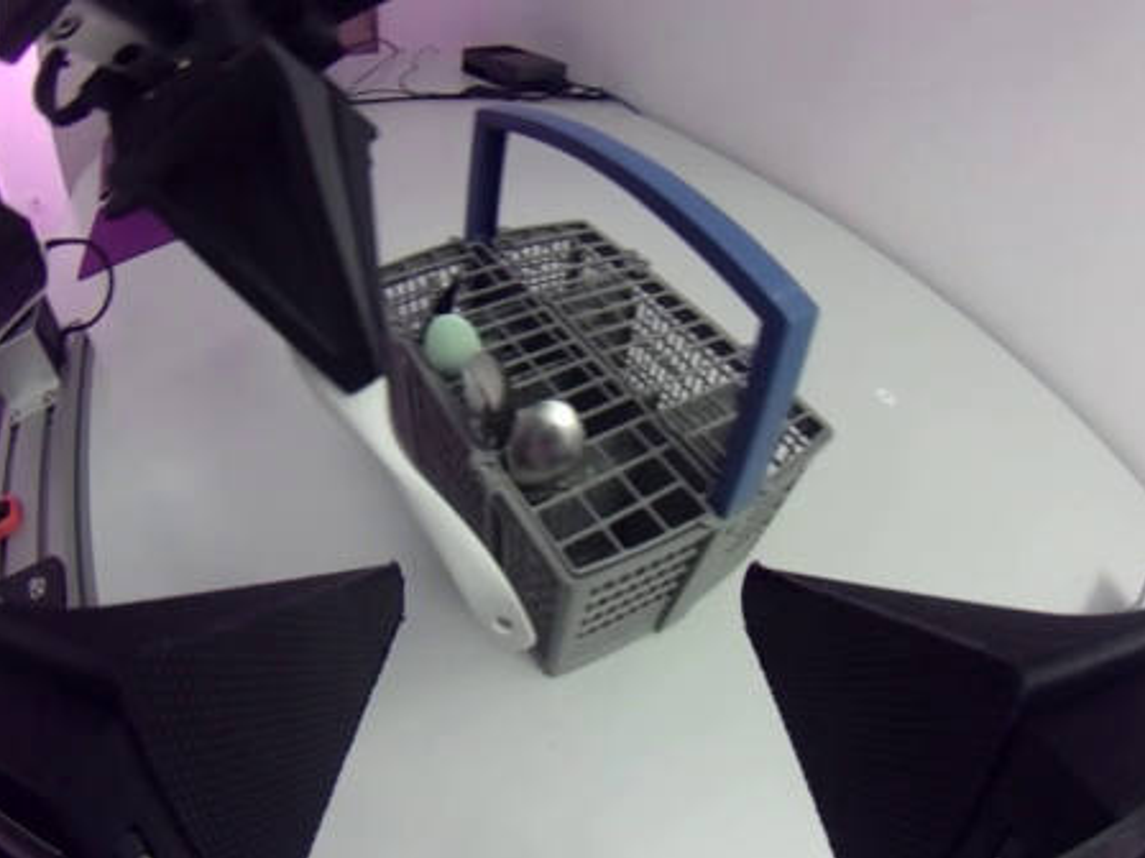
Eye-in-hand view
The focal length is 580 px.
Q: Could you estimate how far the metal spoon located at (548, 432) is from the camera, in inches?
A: 8.1 in
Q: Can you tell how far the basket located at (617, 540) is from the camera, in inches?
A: 8.6 in
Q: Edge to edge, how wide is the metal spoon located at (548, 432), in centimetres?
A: 2.7 cm
